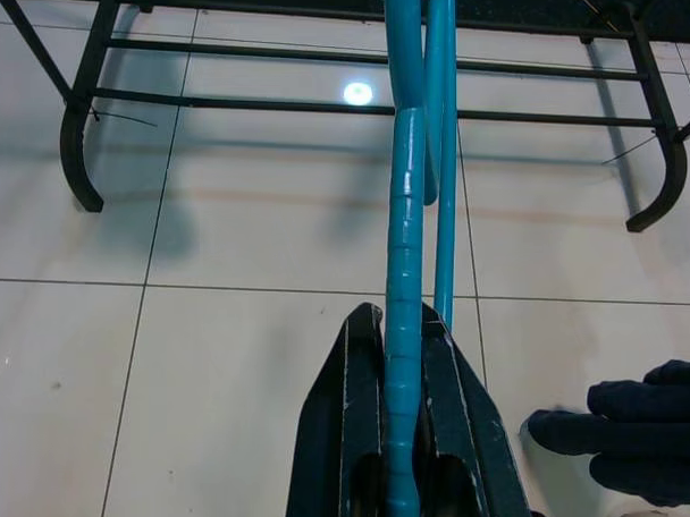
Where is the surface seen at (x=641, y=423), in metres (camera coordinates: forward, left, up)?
(0.515, -0.339, -0.189)

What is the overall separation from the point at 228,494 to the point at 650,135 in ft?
3.523

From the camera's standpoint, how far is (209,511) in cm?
65.0

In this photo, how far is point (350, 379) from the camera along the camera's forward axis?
0.076m

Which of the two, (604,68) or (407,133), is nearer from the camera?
(407,133)

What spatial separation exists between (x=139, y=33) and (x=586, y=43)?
1.010 metres

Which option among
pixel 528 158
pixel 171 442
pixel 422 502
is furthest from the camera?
pixel 528 158

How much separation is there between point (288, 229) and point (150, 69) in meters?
0.458

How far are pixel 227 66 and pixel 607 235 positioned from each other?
0.833m

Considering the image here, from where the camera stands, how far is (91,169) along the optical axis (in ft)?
2.754

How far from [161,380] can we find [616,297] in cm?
79.6

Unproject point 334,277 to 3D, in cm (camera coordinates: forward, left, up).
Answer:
(79.6, 1.8, -3.2)

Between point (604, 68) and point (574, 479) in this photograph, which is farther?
point (604, 68)

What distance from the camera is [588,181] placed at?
2.997ft

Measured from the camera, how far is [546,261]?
2.753ft

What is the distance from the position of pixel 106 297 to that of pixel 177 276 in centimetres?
11.7

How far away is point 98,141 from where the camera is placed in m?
0.863

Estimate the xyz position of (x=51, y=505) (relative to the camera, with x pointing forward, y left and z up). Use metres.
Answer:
(0.641, 0.407, -0.343)

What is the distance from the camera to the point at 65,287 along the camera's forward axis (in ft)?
2.480

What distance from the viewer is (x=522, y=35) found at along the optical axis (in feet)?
3.448

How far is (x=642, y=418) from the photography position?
0.520 metres

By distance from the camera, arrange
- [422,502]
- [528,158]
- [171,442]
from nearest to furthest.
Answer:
[422,502]
[171,442]
[528,158]

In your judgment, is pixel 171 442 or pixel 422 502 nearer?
pixel 422 502
